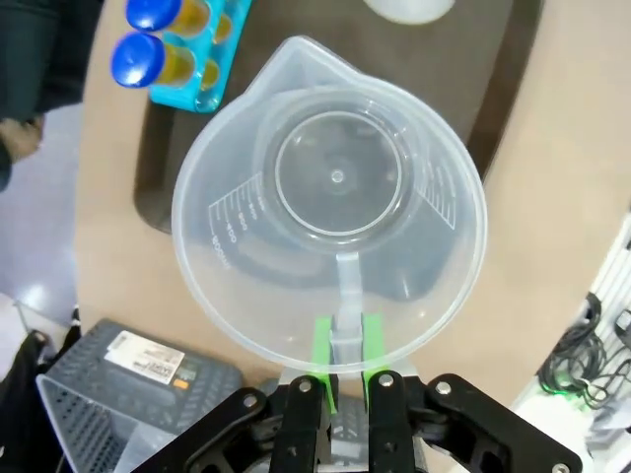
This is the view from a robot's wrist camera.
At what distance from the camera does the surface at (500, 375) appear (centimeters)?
Depth: 39.7 centimeters.

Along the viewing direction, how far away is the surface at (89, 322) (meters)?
It's roughly 0.396 meters from the lens.

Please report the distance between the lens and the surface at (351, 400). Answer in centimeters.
I'd say 40.4 centimeters.

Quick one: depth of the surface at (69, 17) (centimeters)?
It's 28.7 centimeters away.

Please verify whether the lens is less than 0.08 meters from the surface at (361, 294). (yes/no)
no

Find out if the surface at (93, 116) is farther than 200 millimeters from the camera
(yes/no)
yes

